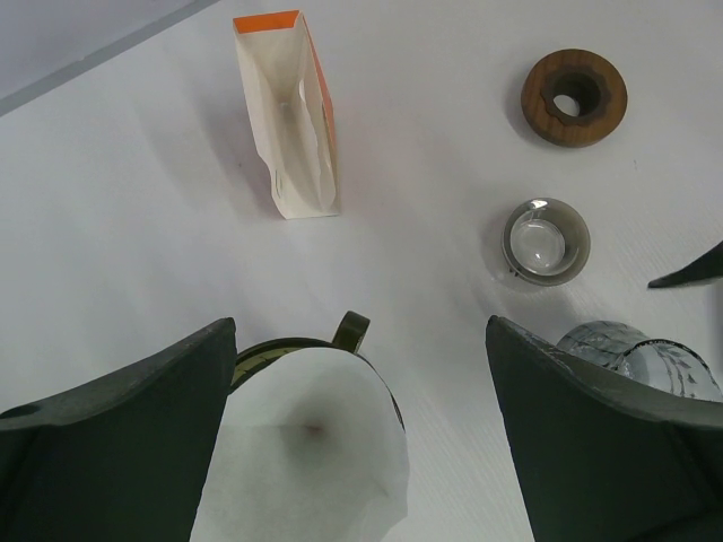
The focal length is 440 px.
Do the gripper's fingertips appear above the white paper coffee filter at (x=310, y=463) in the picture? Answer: yes
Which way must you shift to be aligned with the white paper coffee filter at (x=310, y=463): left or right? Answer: left
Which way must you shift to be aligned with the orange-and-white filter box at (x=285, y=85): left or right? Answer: left
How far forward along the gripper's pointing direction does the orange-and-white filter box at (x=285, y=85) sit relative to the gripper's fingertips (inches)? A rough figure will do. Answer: 12 in
